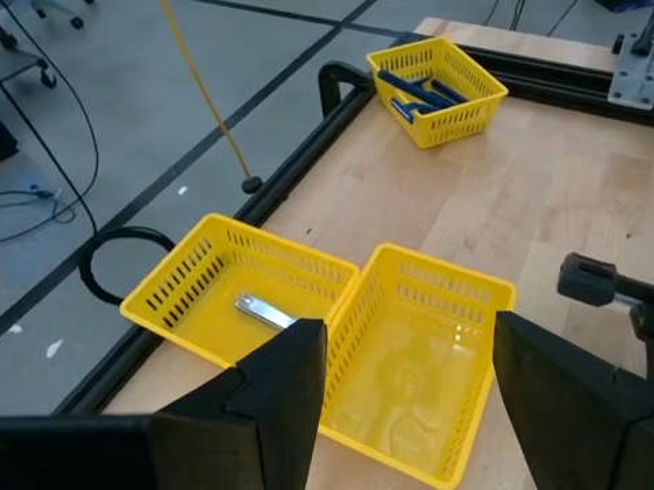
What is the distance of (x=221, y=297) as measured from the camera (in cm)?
40.0

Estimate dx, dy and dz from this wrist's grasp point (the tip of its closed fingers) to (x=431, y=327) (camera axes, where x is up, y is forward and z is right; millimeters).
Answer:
(-47, 246, 65)

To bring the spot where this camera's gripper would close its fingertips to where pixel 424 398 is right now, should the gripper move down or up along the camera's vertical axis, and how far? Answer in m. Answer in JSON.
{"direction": "down", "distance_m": 0.093}

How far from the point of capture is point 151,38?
107.95 inches

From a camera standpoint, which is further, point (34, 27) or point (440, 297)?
point (34, 27)

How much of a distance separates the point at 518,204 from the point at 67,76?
9.174ft

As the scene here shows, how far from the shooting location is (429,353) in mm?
341

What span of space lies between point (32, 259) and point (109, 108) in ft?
3.142

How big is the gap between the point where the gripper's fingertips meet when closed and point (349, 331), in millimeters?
227

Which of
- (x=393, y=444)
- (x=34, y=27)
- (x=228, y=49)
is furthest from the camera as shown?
(x=34, y=27)

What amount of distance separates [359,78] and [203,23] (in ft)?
8.629

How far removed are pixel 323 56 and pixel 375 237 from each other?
2.175 meters

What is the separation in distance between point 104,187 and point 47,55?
144.2cm

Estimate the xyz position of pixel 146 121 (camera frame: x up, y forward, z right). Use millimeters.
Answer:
(580, 2160, -843)

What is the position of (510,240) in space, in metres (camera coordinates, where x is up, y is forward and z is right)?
(0.005, 0.405, 0.174)

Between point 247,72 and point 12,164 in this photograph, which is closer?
point 12,164

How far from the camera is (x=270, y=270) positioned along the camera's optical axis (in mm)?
404

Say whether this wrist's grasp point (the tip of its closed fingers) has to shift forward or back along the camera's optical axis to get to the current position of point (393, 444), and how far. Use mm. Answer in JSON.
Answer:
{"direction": "forward", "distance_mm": 194}

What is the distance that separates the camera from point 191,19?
2854mm

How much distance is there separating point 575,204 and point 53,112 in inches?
100.27

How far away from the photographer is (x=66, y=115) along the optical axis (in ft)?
7.469

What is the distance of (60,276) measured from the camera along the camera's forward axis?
62.54 inches

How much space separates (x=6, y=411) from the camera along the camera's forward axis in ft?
4.230

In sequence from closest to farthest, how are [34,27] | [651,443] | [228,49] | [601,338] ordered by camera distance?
1. [651,443]
2. [601,338]
3. [228,49]
4. [34,27]

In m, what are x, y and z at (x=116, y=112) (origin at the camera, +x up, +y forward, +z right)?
(0.647, 2.245, -1.018)

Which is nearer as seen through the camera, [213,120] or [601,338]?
[601,338]

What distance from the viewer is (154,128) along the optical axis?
83.01 inches
